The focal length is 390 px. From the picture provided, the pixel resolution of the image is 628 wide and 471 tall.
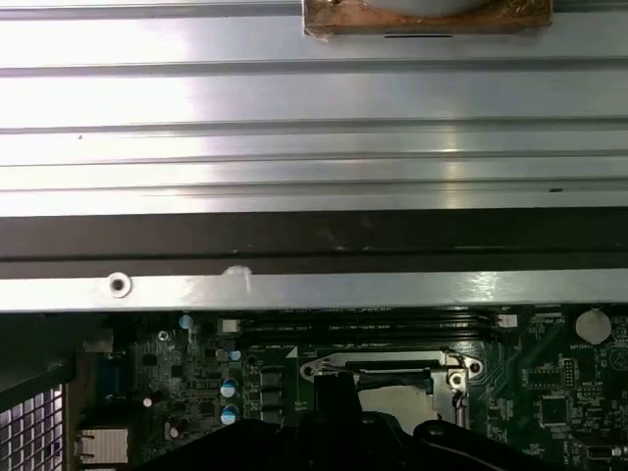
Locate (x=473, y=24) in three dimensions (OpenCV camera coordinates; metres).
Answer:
(0.102, -0.137, 0.244)

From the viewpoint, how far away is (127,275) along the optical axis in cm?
7.4

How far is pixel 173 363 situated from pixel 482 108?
0.248 meters

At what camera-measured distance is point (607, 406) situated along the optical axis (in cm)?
21.9

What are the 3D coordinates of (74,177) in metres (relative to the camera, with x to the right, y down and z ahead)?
(-0.156, -0.041, 0.254)

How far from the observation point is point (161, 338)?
0.721 ft

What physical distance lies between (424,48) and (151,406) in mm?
275

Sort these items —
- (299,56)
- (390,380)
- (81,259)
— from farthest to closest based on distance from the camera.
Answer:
(299,56) → (390,380) → (81,259)

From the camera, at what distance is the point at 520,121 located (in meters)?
0.255

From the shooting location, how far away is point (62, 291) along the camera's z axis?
0.074 metres

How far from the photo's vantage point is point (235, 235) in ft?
0.240

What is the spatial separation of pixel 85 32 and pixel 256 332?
0.222 metres

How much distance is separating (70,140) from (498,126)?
0.924 feet

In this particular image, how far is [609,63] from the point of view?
25.4 cm

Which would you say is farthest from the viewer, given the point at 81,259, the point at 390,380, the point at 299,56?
the point at 299,56

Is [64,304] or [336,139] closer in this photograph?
[64,304]

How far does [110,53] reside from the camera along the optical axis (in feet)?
0.822

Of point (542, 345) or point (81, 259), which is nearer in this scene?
point (81, 259)

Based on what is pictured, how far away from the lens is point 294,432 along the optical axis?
0.105 metres

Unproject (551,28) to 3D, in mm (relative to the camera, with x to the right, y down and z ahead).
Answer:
(158, -138, 253)

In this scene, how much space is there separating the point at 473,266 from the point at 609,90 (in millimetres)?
266

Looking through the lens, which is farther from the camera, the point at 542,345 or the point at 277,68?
the point at 277,68

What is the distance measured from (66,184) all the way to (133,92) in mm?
75
